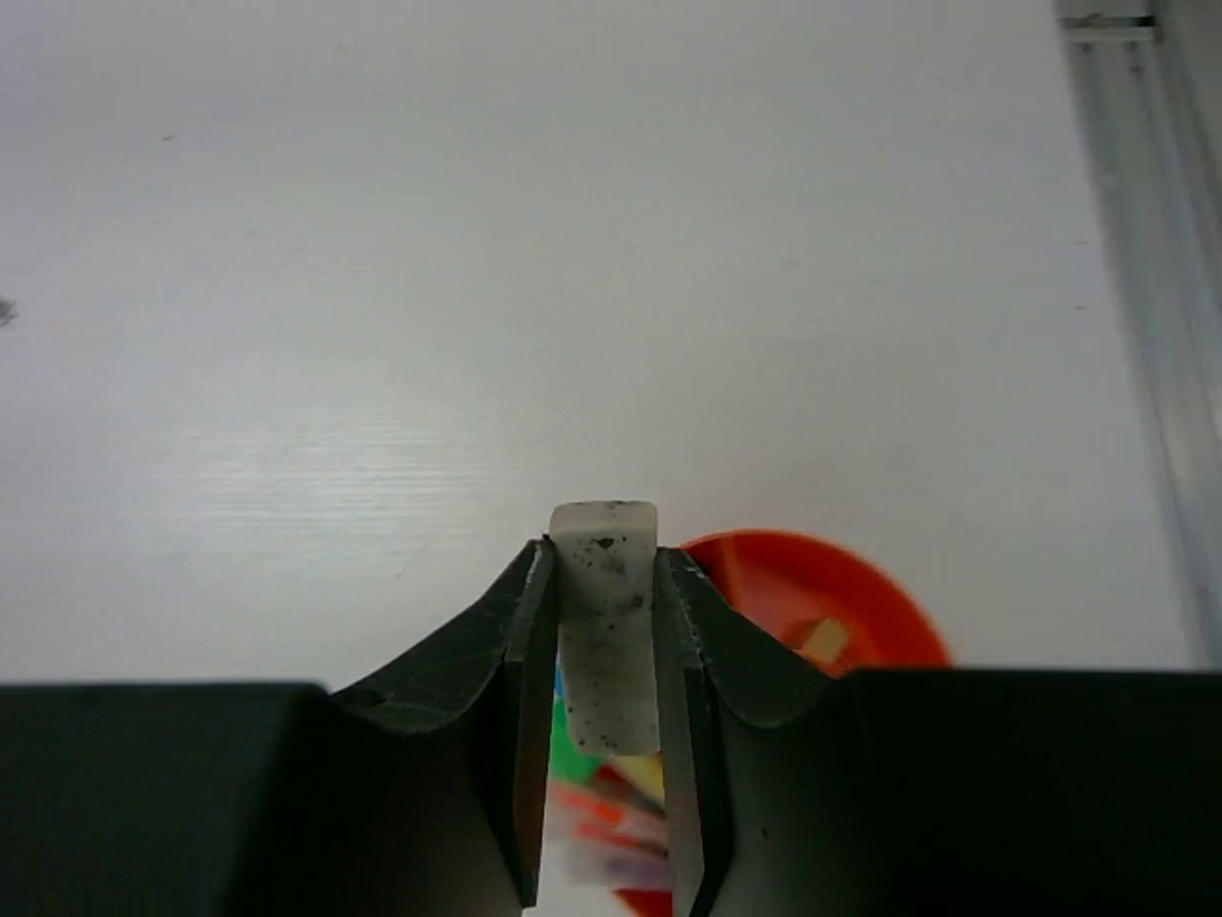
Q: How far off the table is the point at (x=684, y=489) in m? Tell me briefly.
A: Measured up from the table, the point at (x=684, y=489) is at 0.000 metres.
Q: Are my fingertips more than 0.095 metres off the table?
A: Yes
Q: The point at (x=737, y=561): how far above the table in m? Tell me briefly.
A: Measured up from the table, the point at (x=737, y=561) is at 0.073 metres.
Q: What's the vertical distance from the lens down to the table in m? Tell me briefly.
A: The lens's height over the table is 0.373 metres.
